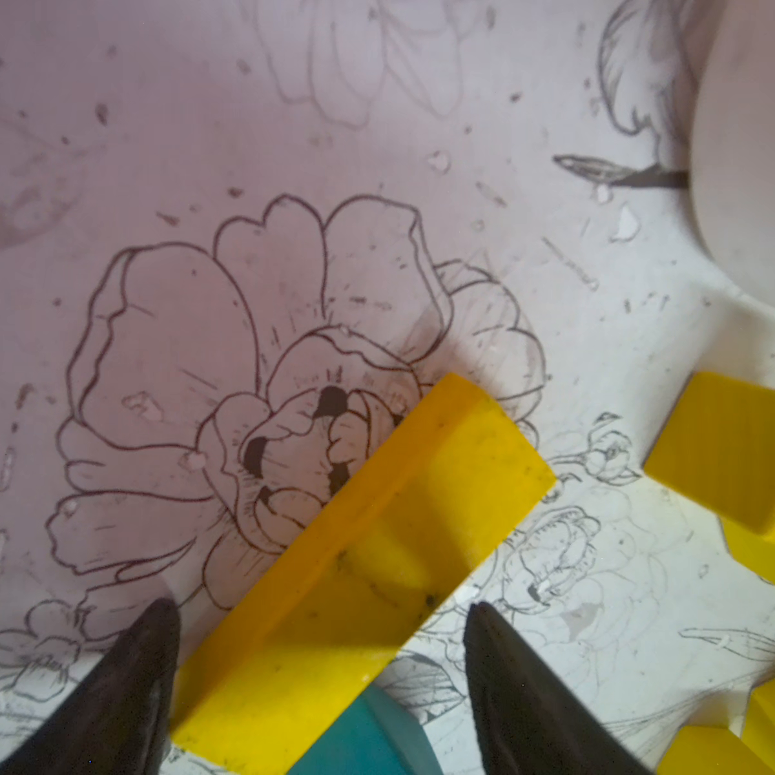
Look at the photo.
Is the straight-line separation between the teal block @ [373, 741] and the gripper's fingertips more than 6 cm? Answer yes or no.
No.
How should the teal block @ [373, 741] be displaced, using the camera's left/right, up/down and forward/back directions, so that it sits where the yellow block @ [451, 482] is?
1.4 cm to the right / 5.9 cm up / 1.4 cm back.
